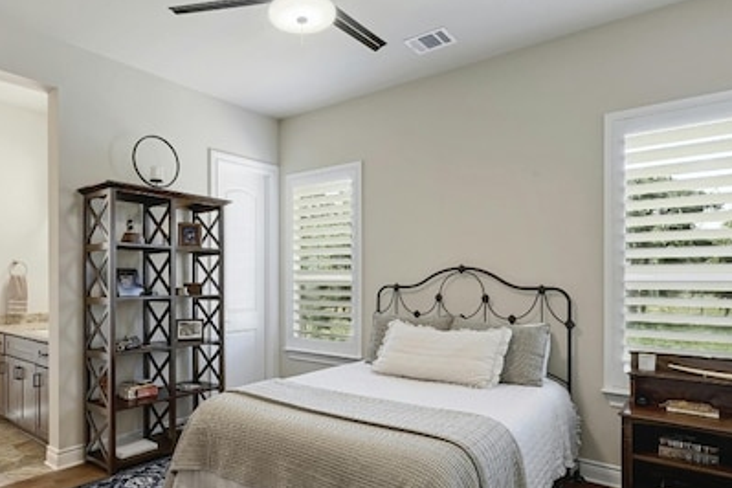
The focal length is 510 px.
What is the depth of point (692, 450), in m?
2.684
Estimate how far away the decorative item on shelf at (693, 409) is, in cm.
268.0
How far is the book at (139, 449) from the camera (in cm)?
374.6
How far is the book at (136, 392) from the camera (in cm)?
368.0
